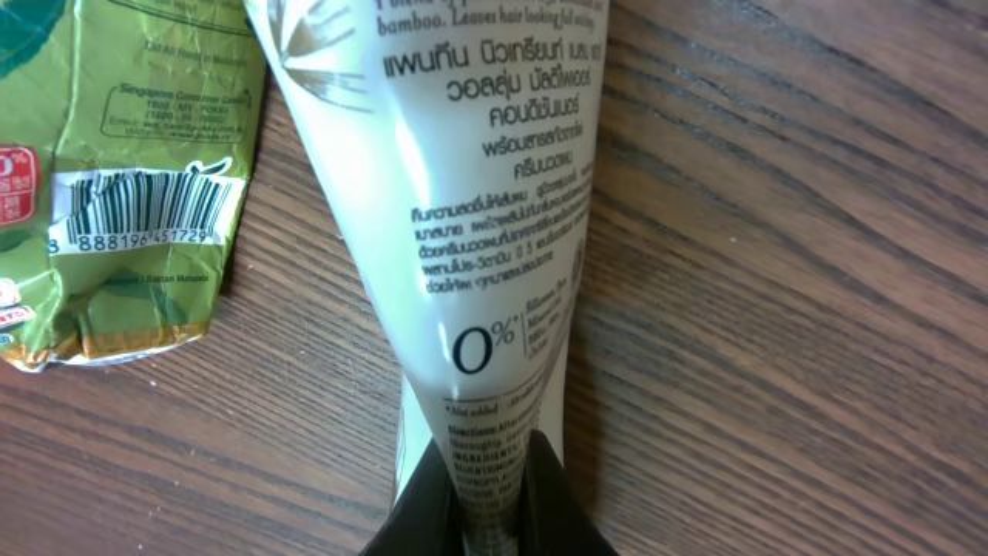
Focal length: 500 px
tool tip to the green packet, in tool frame
Report lengths in centimeters. Answer in JSON. Use signs: + is right and down and forward.
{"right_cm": -6.0, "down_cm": -6.7, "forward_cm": 1.8}
how far is the hand from the white tube at the finger tips
Report lengths in centimeters. Answer in JSON.
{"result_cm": 6.8}
